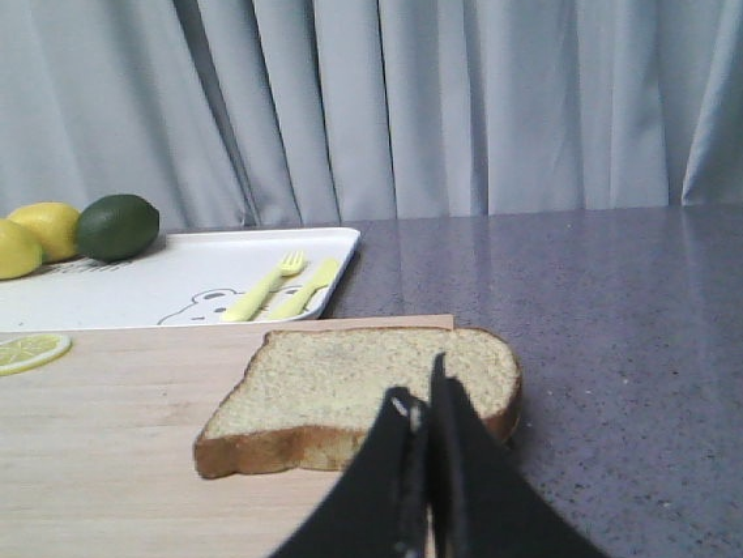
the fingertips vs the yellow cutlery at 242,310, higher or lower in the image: Lower
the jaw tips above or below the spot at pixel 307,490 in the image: Above
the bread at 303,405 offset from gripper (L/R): Left: 55 mm
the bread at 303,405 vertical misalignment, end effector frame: Down: 97 mm
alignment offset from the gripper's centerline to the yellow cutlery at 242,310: Left: 137 mm, down: 140 mm
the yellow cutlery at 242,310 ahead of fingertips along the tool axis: 347 mm
